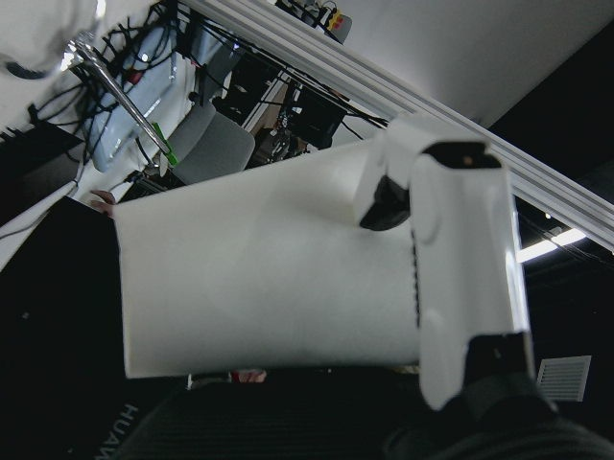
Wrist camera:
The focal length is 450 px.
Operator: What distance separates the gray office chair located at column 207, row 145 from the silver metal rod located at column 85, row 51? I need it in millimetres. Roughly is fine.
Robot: 1503 mm
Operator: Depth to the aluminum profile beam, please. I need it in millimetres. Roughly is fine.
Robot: 636 mm
